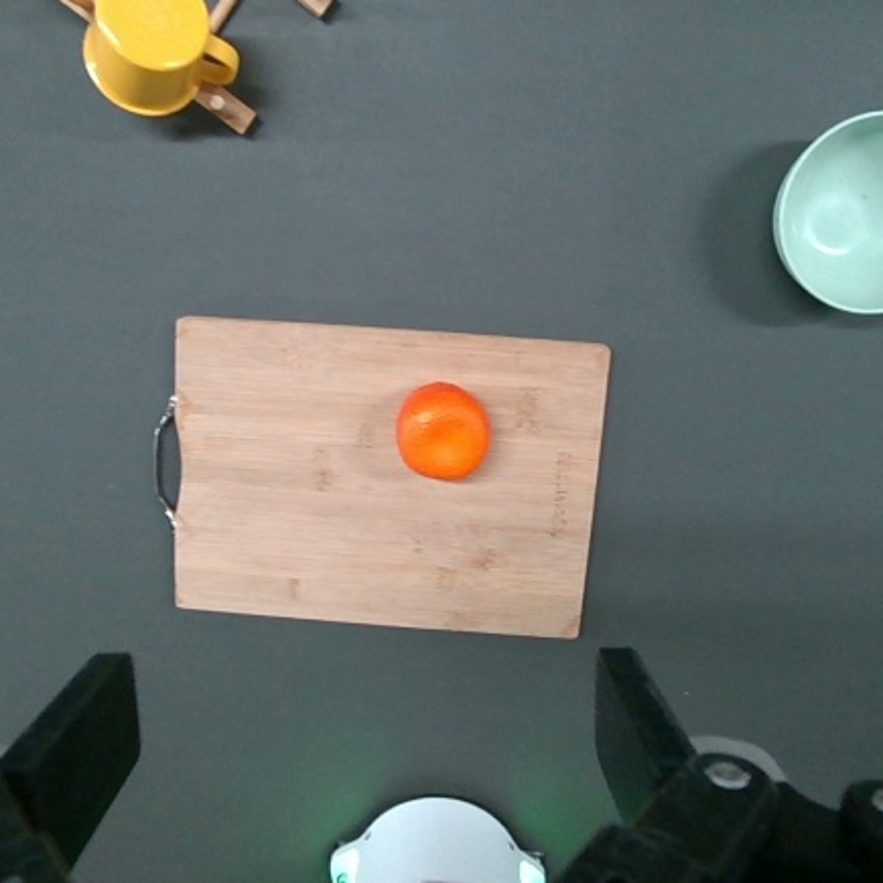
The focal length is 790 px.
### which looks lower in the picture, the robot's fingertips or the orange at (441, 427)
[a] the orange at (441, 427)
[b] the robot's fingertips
b

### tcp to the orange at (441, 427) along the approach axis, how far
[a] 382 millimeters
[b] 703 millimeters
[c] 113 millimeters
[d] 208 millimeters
a

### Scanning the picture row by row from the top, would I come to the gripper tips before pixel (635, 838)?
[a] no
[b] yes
b

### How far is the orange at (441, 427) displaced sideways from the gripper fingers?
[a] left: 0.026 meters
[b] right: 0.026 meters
b

